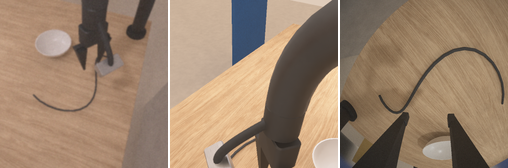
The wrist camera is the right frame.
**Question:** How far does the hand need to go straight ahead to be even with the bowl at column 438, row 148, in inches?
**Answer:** about 3.0 inches

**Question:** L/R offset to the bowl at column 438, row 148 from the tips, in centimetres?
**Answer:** right: 1.8 centimetres

